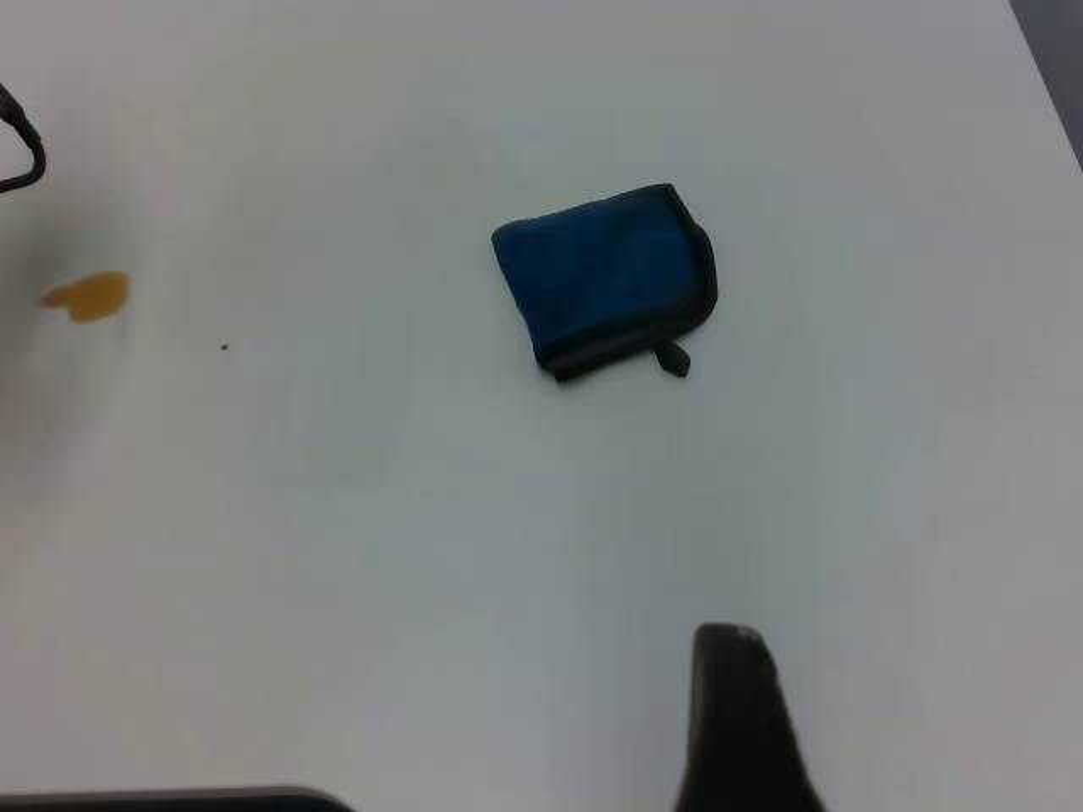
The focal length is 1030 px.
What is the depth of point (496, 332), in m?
0.578
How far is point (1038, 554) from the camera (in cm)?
49.3
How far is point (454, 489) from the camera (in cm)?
52.6
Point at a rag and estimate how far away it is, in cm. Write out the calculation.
Pixel: (601, 271)
Endpoints: (524, 318), (715, 268)
Span in the image = sqrt((715 - 524)^2 + (318 - 268)^2) = 197 px
Real span ≈ 11.3 cm
Distance from the camera = focal length * real span / span in the image = 1030 * 11.3 / 197 = 59.1 cm
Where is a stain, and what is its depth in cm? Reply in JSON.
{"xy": [88, 296], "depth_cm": 60.5}
